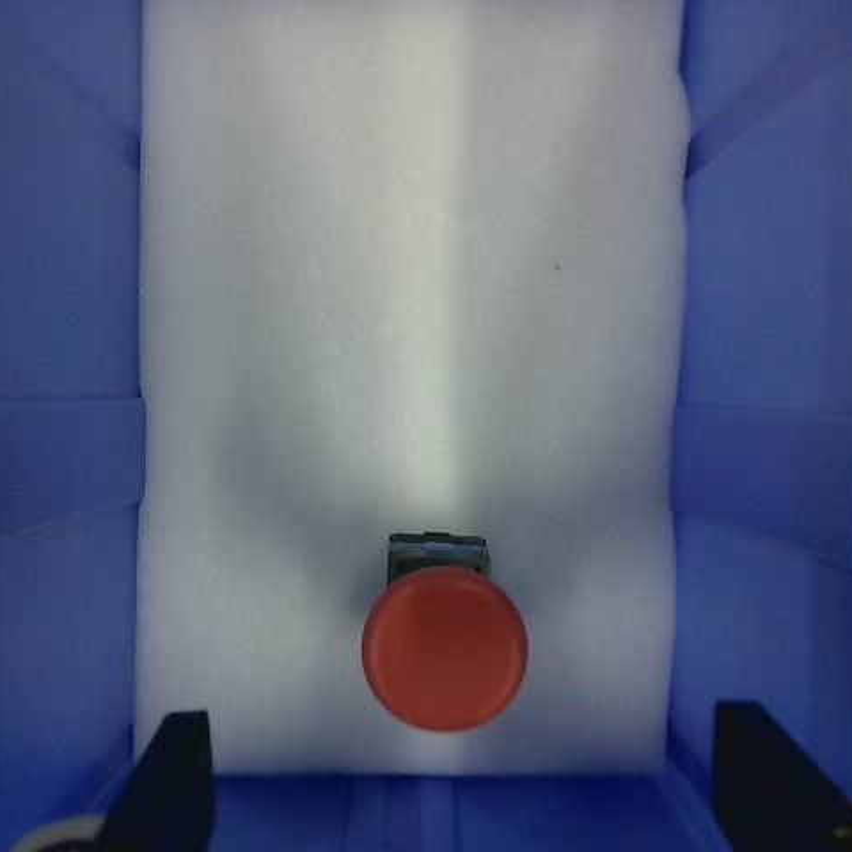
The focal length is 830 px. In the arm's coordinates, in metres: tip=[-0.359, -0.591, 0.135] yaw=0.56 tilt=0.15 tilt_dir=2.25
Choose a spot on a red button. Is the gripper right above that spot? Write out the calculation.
Red button: pixel (446, 652)
Where the gripper would land: (451, 685)
Error right in the image ~ 0.000 m
Error up in the image ~ 0.007 m
Image right, in the arm's axes = (cos(yaw), sin(yaw)) = (cos(0.56), sin(0.56)) = (0.847, 0.531)
Image up, in the arm's axes = (-sin(yaw), cos(yaw)) = (-0.531, 0.847)
Move = error right * image right + error up * image up = 0.000 * (0.847, 0.531) + 0.007 * (-0.531, 0.847) = (-0.004, 0.006) m
Target = tip + move = (-0.359, -0.591) + (-0.004, 0.006) = (-0.363, -0.585) m
Distance to move = sqrt((-0.004)**2 + 0.006**2) = 0.007 m
Lined up (within 0.02 m)? 0.007 < 0.02, so yes
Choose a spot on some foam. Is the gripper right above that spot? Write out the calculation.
Foam: pixel (412, 267)
Where the gripper would land: (451, 685)
Error right in the image ~ -0.005 m
Error up in the image ~ 0.112 m
Image right, in the arm's axes = (cos(yaw), sin(yaw)) = (cos(0.56), sin(0.56)) = (0.847, 0.531)
Image up, in the arm's axes = (-sin(yaw), cos(yaw)) = (-0.531, 0.847)
Move = error right * image right + error up * image up = -0.005 * (0.847, 0.531) + 0.112 * (-0.531, 0.847) = (-0.064, 0.092) m
Target = tip + move = (-0.359, -0.591) + (-0.064, 0.092) = (-0.423, -0.499) m
Distance to move = sqrt((-0.064)**2 + 0.092**2) = 0.112 m
Lined up (within 0.02 m)? 0.112 >= 0.02, so no
